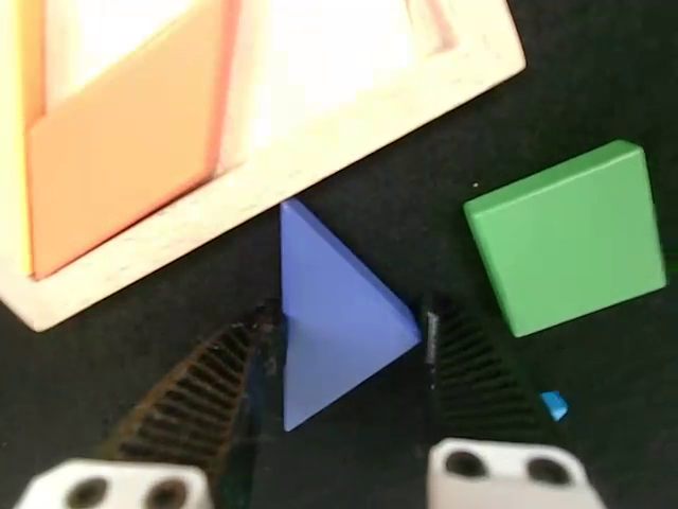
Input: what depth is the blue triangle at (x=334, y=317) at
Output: I'd estimate 11.8cm.
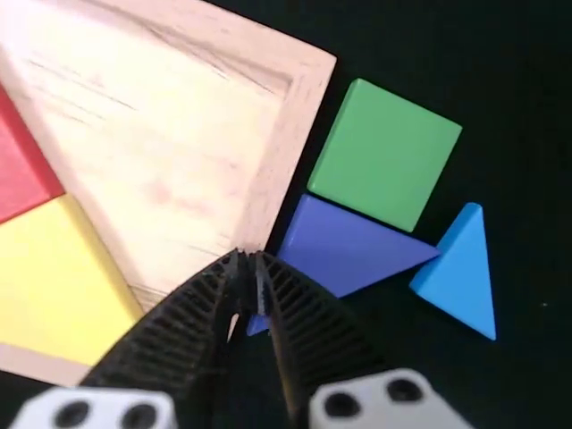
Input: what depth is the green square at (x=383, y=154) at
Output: I'd estimate 12.0cm.
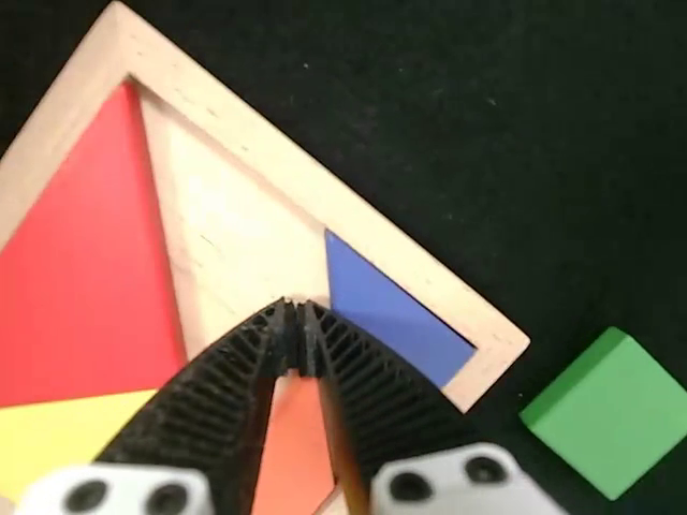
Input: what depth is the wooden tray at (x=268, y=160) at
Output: I'd estimate 11.1cm.
